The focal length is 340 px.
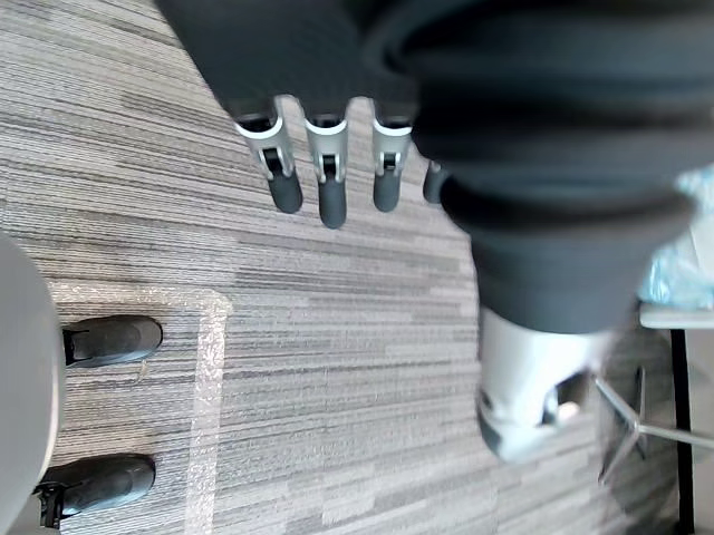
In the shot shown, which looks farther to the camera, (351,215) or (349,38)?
(351,215)

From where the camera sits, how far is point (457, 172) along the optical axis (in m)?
0.073

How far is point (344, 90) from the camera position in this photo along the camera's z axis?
75 millimetres

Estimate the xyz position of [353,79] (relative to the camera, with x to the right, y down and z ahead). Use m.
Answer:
(-0.003, -0.041, 0.071)

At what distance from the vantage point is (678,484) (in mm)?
1301

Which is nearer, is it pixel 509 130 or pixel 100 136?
pixel 509 130

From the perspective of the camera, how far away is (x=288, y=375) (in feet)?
1.989

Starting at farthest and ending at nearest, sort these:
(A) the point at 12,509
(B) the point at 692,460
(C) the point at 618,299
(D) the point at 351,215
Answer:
(B) the point at 692,460 → (D) the point at 351,215 → (A) the point at 12,509 → (C) the point at 618,299

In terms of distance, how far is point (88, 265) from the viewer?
0.474 metres

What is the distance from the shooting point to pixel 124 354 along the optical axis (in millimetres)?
464

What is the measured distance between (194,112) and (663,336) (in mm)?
1665

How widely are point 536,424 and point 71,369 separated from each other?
56.6 cm

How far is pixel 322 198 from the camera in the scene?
143mm

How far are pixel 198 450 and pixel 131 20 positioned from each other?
26.52 inches

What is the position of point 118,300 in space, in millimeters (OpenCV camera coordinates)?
(-359, 34, 489)

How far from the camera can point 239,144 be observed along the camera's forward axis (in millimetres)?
597

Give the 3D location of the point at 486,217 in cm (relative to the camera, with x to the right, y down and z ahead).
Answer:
(2.8, -1.4, 7.9)

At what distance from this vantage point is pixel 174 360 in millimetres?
518

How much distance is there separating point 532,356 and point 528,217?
0.211 ft

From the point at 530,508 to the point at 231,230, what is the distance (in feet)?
3.366

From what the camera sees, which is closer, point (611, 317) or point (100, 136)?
point (611, 317)

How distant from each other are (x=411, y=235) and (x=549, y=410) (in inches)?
25.93

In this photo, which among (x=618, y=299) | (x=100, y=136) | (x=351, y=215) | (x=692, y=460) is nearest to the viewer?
(x=618, y=299)
